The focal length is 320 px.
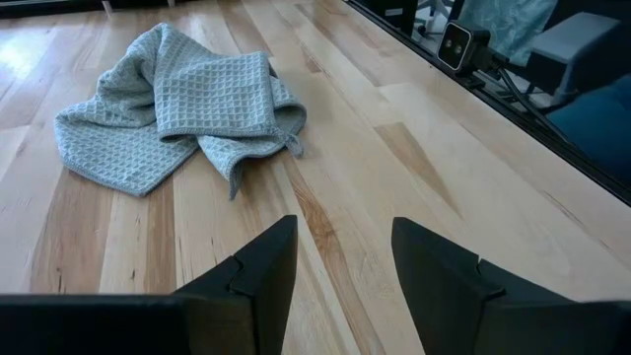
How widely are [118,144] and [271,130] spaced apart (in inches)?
5.56

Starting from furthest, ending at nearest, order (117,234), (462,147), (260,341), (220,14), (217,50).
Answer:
(220,14) > (217,50) > (462,147) > (117,234) > (260,341)

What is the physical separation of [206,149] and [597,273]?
28.1cm

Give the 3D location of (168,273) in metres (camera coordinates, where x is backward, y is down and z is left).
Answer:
(-0.196, 0.057, 0.092)

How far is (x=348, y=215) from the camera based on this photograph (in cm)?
22.9

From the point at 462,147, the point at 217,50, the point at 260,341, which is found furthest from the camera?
the point at 217,50

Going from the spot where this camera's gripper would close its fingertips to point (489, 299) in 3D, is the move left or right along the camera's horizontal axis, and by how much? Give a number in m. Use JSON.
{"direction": "right", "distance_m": 0.021}

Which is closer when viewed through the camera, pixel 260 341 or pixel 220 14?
pixel 260 341

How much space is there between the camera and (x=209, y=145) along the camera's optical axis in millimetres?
258

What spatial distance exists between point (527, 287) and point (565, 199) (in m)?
0.228

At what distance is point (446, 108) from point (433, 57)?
11.8cm

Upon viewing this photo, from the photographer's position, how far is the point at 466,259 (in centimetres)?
7.3

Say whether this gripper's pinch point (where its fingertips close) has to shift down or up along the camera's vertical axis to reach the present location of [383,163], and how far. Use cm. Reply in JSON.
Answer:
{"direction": "up", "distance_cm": 3.4}

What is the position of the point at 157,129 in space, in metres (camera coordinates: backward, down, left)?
(-0.304, -0.049, 0.154)

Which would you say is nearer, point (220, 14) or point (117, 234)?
point (117, 234)

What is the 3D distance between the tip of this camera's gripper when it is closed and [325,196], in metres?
0.133

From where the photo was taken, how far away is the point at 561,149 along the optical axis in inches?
11.09

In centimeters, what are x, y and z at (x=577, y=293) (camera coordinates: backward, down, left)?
(-18.6, 6.6, -15.2)

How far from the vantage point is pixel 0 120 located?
0.319 m

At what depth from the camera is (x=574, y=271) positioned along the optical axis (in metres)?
0.195

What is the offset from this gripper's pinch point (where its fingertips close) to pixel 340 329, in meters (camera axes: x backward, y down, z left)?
(-0.062, 0.061, -0.002)

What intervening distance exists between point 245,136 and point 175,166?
0.064 metres

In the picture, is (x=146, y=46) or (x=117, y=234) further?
(x=146, y=46)

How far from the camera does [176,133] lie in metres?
0.271

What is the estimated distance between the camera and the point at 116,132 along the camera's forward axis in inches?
11.86

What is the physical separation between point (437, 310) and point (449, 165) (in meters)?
0.213

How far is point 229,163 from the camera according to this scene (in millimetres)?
235
